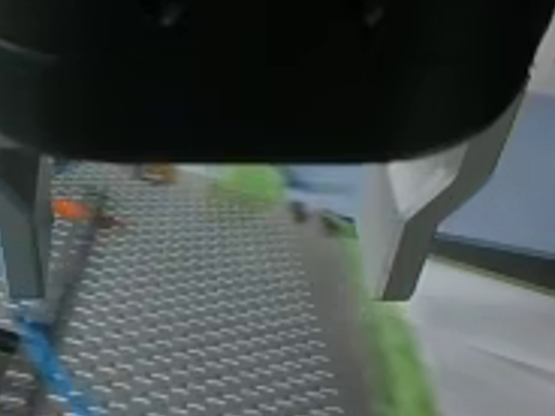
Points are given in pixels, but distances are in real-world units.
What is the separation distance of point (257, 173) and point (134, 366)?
44.8 centimetres

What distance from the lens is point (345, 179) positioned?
3.244 feet

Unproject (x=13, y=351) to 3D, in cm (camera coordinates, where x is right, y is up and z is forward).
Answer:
(-6.3, -3.5, 21.4)

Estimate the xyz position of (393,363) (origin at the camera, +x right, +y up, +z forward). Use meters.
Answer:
(0.074, -0.100, 0.605)

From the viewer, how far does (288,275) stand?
69.2 cm

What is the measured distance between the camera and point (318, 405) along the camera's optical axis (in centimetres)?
51.4

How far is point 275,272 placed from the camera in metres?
0.688

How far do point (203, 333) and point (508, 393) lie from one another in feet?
0.726

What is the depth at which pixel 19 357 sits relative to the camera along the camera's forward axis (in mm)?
219

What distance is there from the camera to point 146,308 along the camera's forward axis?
0.550 m

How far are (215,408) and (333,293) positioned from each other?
235 millimetres

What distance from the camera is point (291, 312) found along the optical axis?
2.057 ft

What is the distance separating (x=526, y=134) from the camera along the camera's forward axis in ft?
4.023

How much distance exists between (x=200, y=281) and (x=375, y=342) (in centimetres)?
12.3

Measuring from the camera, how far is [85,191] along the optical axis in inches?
28.03

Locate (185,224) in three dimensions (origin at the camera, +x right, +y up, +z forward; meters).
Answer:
(-0.072, -0.013, 0.722)

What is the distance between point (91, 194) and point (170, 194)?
88 millimetres
